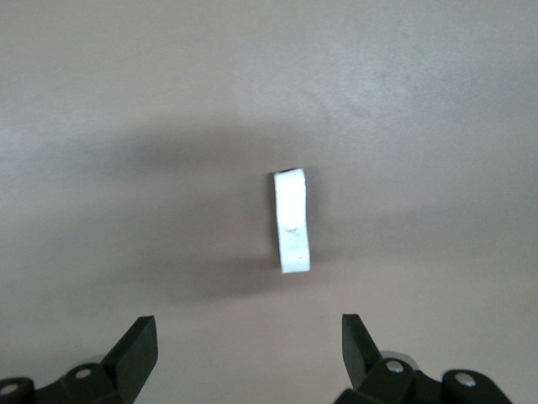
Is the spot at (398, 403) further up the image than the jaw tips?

No.

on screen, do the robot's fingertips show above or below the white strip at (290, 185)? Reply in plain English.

The robot's fingertips appear below the white strip at (290, 185) in the picture.

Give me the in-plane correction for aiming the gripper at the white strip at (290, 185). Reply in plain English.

The end effector points straight at the white strip after shifting 2.4cm right and 6.5cm up.

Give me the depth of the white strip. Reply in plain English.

The camera sees the white strip at a depth of 21.5cm.

